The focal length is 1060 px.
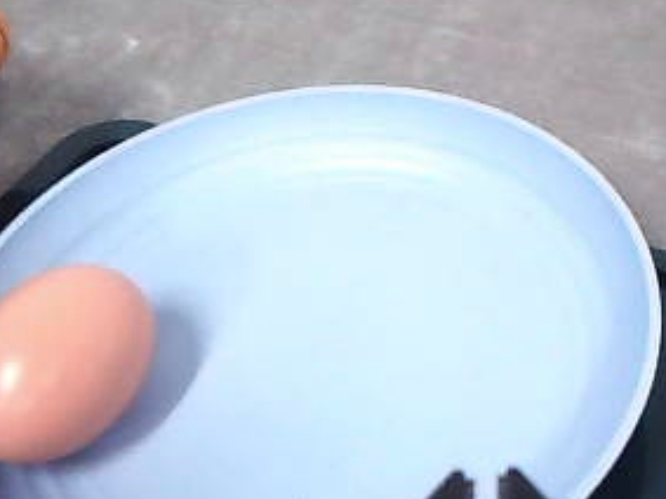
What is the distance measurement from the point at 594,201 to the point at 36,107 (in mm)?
229

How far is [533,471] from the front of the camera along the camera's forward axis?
0.274 m

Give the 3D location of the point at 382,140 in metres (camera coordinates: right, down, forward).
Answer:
(0.017, -0.037, 0.360)

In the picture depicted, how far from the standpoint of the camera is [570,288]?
310 mm

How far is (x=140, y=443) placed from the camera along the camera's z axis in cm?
30.2

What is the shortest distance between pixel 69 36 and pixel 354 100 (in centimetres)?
16.1

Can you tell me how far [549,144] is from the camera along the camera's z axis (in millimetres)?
329

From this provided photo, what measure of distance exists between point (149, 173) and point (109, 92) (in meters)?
0.086

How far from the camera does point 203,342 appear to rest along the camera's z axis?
32.5 centimetres

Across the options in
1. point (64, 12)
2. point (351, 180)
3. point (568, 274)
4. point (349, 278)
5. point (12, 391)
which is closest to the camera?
point (12, 391)

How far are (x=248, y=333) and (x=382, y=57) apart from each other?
0.509 ft

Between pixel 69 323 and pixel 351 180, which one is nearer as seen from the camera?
pixel 69 323

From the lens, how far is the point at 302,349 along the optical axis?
1.044 ft

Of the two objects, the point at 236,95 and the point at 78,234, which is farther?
the point at 236,95

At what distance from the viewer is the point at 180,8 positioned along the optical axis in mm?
473

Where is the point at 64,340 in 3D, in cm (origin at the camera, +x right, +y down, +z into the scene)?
(-6.8, 2.3, 28.5)

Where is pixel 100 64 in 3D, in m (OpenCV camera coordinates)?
(-0.093, -0.075, 0.450)

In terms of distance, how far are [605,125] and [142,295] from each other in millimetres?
183

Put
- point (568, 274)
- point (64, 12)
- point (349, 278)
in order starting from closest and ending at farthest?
point (568, 274)
point (349, 278)
point (64, 12)

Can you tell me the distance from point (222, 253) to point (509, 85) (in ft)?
0.451

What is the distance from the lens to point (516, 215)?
0.334m

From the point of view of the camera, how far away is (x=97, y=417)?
0.287 meters

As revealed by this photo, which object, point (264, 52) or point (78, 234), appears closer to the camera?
point (78, 234)
